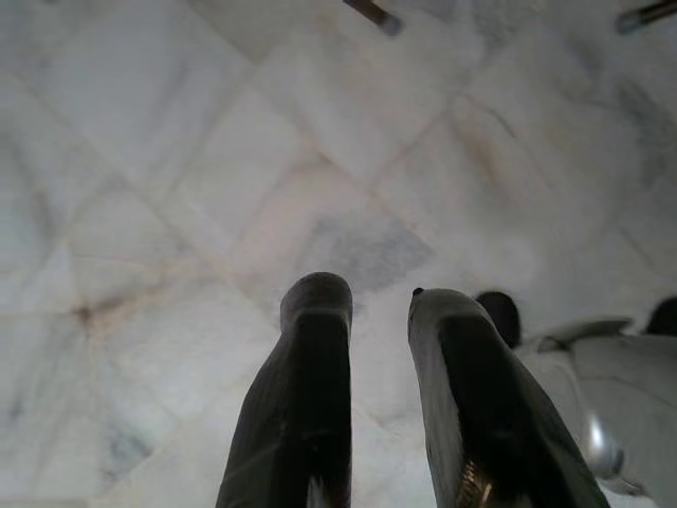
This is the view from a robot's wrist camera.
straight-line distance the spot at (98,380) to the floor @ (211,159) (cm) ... 42.0
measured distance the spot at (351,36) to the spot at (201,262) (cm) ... 42.8
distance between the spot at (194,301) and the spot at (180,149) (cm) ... 25.3
